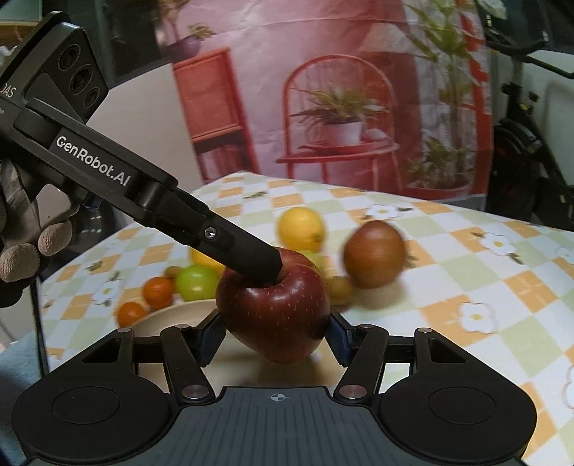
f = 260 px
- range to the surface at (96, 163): 72 mm
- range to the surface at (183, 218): 95 mm
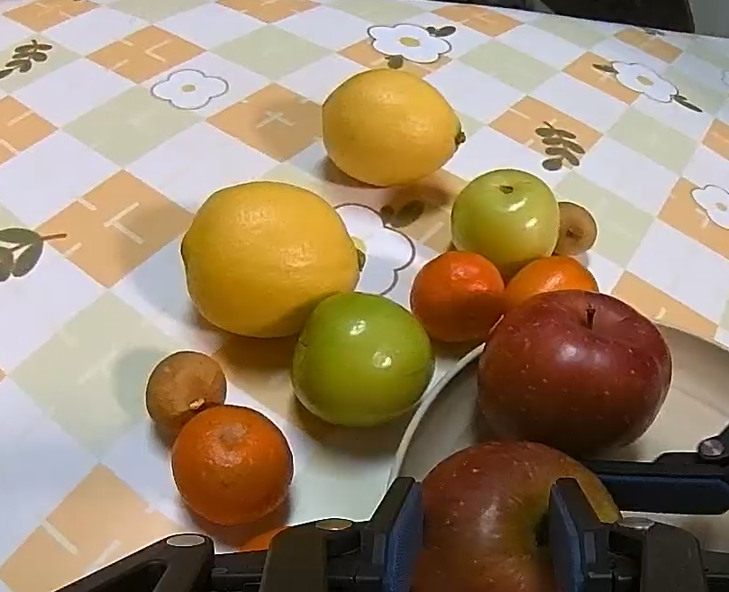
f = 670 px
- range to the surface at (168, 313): 265 mm
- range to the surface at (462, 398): 232 mm
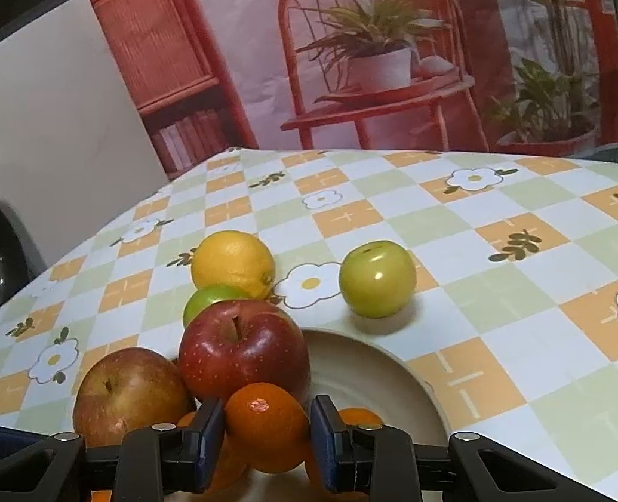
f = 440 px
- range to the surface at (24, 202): 1221 mm
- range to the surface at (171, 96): 885 mm
